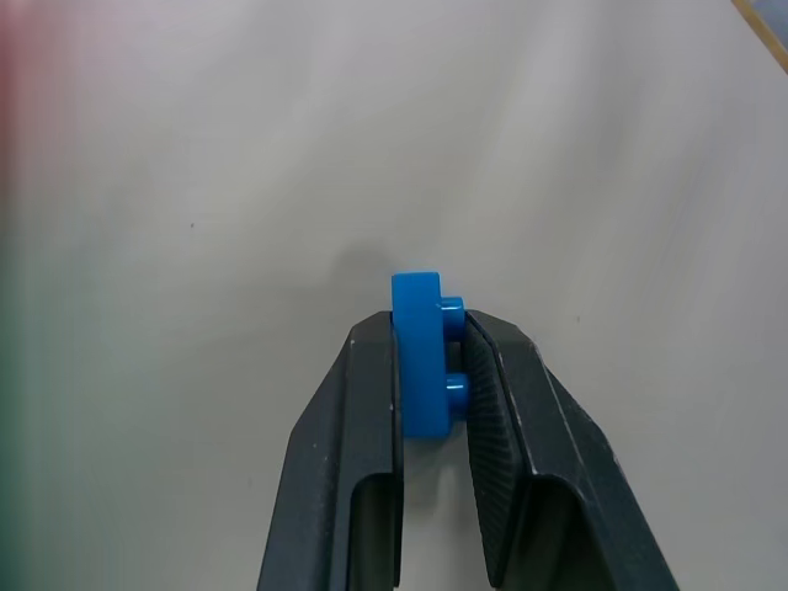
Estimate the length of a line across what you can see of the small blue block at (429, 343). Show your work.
Actual size ≈ 3.1 cm
Edge pixels: (426, 272), (434, 438)
Size in pixels = √((434 - 426)² + (438 - 272)²) = 166 px
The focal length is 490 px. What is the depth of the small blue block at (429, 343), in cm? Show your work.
Distance from the camera = focal length × actual size / size in pixels = 490 × 3.1 / 166 = 9.2 cm
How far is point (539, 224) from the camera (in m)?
0.11
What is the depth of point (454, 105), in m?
0.13
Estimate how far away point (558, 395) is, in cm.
6.9
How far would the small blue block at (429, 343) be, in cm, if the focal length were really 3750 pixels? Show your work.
Distance from the camera = focal length × actual size / size in pixels = 3750 × 3.1 / 166 = 70.0 cm
